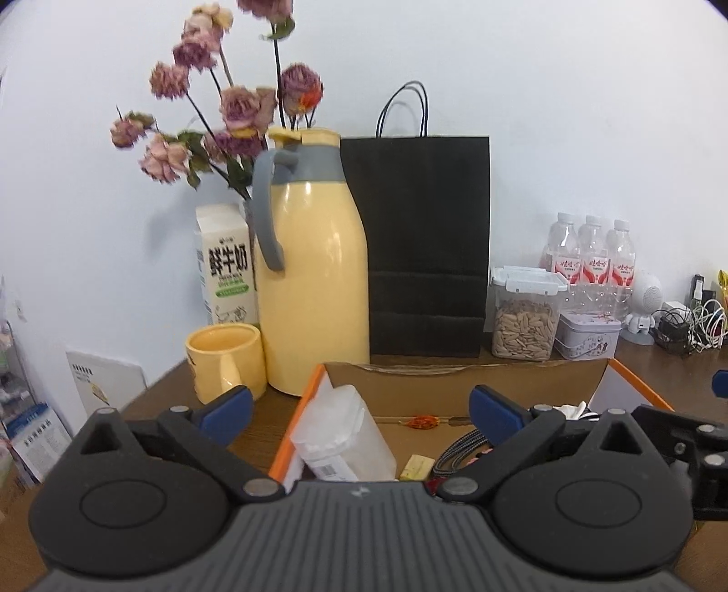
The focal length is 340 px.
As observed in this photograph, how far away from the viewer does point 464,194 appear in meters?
0.44

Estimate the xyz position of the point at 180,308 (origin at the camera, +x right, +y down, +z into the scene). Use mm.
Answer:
(-417, 11, 706)

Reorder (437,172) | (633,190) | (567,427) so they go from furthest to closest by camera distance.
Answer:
1. (633,190)
2. (437,172)
3. (567,427)

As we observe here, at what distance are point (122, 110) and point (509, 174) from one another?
2.968ft

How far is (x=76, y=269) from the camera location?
0.74 metres

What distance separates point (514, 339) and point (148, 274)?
78.3cm

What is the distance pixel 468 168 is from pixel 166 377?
527 mm

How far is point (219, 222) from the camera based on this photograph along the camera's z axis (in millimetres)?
460

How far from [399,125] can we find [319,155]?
0.25 meters

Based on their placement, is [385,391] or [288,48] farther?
[288,48]

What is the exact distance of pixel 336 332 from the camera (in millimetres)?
391

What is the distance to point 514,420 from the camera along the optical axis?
10.0 cm

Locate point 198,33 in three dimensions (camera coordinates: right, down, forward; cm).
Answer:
(-21.2, -35.1, 29.5)

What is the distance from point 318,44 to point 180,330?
0.69 m

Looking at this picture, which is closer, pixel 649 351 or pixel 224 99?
pixel 224 99

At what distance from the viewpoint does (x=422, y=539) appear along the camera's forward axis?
1.77 inches

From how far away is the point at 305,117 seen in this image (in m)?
0.41

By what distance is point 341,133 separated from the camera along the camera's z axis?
1.808ft

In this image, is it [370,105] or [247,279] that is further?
[370,105]

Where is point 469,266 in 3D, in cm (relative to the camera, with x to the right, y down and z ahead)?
(15.6, -5.5, 47.0)

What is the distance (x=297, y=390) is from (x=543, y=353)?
364 millimetres

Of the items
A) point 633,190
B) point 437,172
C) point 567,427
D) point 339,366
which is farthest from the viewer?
point 633,190

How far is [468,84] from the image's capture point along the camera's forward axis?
49.0cm
